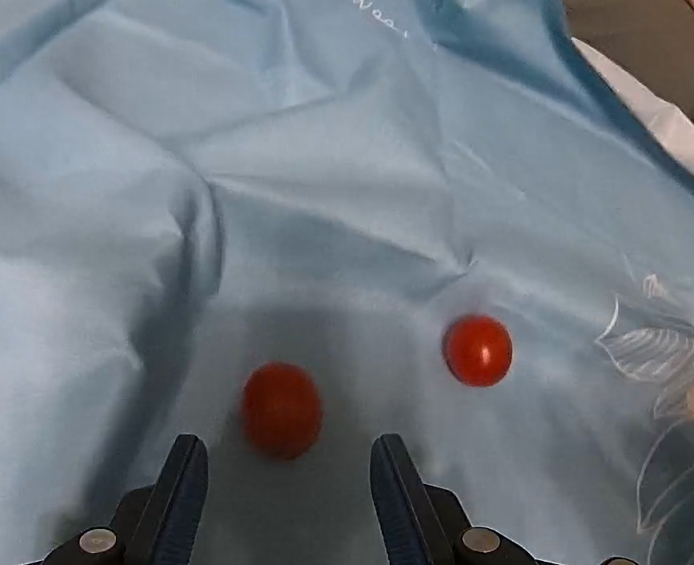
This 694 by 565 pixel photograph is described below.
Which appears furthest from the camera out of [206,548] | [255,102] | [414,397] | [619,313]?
[255,102]

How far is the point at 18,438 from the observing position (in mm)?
110

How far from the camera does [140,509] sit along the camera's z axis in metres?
0.083

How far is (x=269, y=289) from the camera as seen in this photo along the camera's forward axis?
0.183m

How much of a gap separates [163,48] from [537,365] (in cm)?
25.4

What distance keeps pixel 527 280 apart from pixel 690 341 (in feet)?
0.401

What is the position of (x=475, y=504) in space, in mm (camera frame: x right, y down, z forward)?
(50, 82, 168)

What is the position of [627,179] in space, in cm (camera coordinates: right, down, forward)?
(24.9, -9.4, 38.0)

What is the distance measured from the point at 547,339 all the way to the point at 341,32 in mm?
236

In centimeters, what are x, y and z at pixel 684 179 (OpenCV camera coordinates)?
(36.4, -11.5, 43.2)

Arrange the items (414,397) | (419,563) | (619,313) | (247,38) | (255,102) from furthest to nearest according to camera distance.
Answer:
(247,38) > (255,102) > (619,313) > (414,397) > (419,563)

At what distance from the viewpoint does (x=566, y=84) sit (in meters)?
0.400

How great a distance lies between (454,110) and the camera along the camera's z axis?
312mm

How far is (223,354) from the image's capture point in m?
0.165

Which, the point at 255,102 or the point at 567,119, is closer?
the point at 255,102

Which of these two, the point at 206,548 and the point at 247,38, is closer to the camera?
the point at 206,548

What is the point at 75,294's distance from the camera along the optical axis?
0.406 ft

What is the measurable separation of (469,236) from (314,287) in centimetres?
7.0

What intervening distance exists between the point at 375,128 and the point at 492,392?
0.127m

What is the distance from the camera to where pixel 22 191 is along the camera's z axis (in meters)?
0.145

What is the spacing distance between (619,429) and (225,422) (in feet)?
0.625

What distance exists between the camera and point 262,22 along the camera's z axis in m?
0.273

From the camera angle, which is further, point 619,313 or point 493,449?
point 619,313
